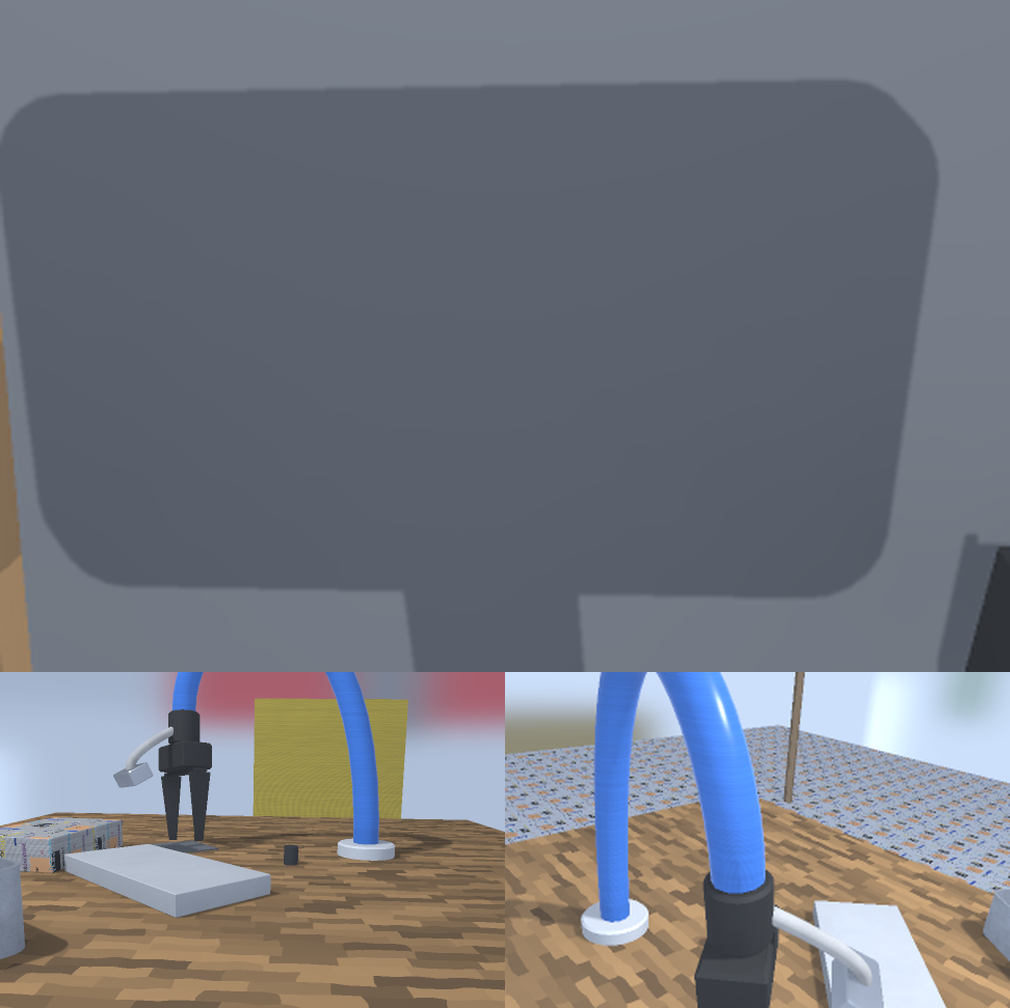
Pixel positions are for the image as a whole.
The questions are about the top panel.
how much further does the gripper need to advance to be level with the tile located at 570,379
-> 1.1 cm
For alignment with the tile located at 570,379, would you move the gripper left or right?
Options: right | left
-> right
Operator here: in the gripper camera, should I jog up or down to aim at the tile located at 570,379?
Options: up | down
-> up
